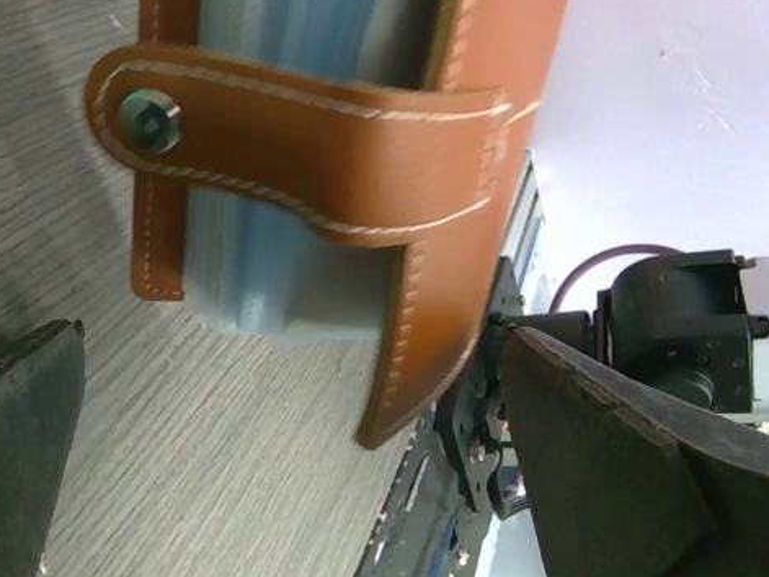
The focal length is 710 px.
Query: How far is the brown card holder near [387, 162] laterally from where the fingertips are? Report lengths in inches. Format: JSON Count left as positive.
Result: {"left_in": -0.6}
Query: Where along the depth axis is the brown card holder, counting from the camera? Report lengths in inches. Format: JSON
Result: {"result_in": 4.0}
